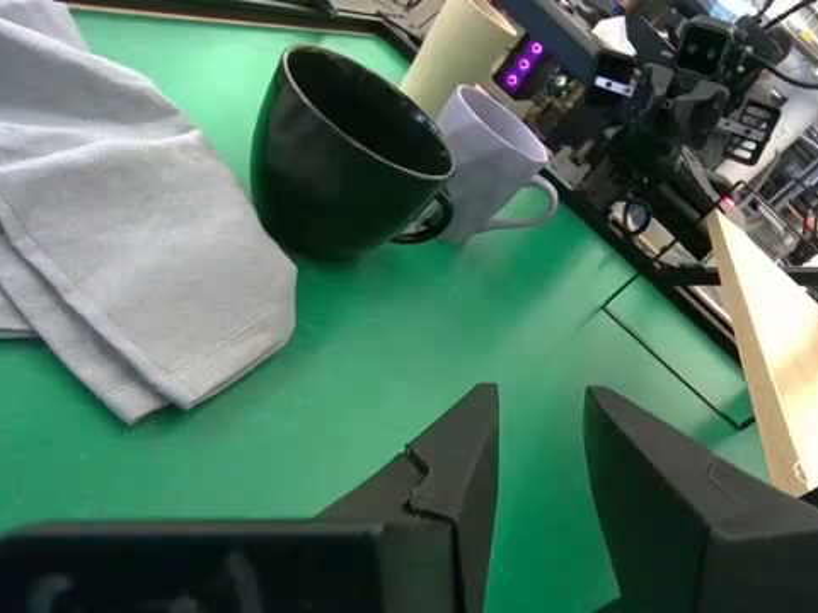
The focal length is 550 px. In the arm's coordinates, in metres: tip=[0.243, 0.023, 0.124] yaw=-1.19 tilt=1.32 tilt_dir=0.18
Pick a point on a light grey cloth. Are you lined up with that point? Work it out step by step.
Light grey cloth: pixel (99, 223)
Spot straight below the gripper: below the picture
Gap right in the picture ≈ -0.124 m
Gap up in the picture ≈ 0.134 m
Picture right, in the arm's axes = (cos(yaw), sin(yaw)) = (cos(-1.19), sin(-1.19)) = (0.372, -0.928)
Picture up, in the arm's axes = (-sin(yaw), cos(yaw)) = (0.928, 0.372)
Move = gap right × picture right + gap up × picture up = -0.124 × (0.372, -0.928) + 0.134 × (0.928, 0.372) = (0.078, 0.165) m
New position = tip + move = (0.243, 0.023) + (0.078, 0.165) = (0.321, 0.188) m
Distance to move = √(0.078² + 0.165²) = 0.183 m
Lined up (within 0.02 m)? 0.183 ≥ 0.02, so no
